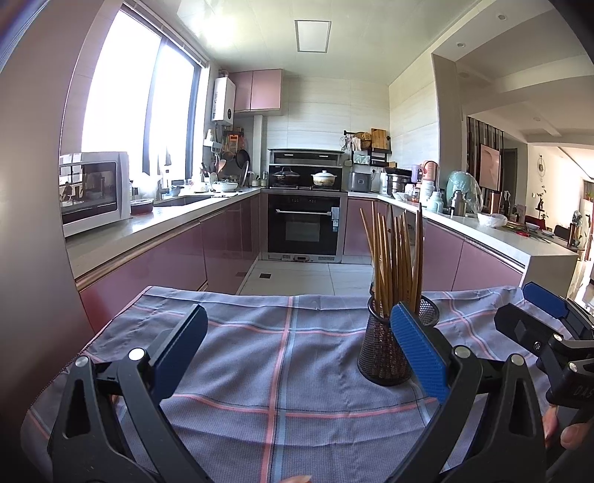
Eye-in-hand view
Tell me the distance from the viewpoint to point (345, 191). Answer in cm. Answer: 232.4 centimetres
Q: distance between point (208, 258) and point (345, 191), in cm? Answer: 166.1 centimetres
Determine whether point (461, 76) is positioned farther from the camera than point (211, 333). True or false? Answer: true
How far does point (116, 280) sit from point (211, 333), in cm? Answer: 37.3 centimetres
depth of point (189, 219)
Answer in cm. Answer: 88.5 centimetres
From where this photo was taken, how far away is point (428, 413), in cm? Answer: 17.0 centimetres
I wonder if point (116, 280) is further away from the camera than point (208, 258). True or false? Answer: false
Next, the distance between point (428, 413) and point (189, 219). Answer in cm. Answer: 98.0 centimetres
